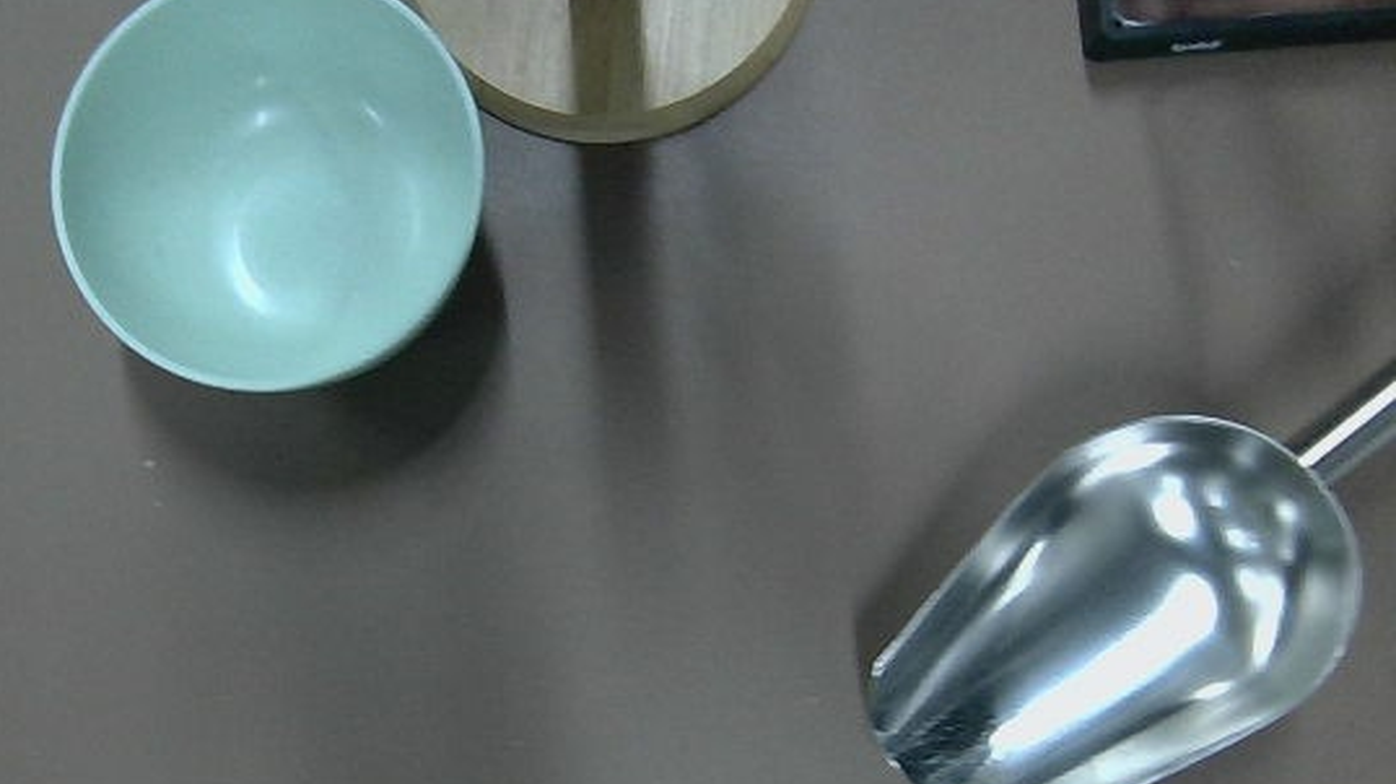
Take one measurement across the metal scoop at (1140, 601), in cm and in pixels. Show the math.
Physical span ≈ 14.7 cm
Edge pixels: (875, 729), (1338, 506)
Span in the image = √((1338 - 875)² + (729 - 506)²) = 514 px
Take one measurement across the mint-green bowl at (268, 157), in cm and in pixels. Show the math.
Physical span ≈ 13.2 cm
Edge pixels: (53, 176), (481, 176)
Span in the image = 481 - 53 = 428 px
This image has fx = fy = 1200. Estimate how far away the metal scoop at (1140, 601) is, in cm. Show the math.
Distance from the camera = focal length · physical span / span in the image = 1200 · 14.7 / 514 = 34.3 cm
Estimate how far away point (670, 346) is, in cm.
40.8
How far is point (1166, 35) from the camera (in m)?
0.399
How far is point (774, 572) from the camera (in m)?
0.399
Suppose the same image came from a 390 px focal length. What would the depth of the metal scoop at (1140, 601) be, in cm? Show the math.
Distance from the camera = focal length · physical span / span in the image = 390 · 14.7 / 514 = 11.2 cm
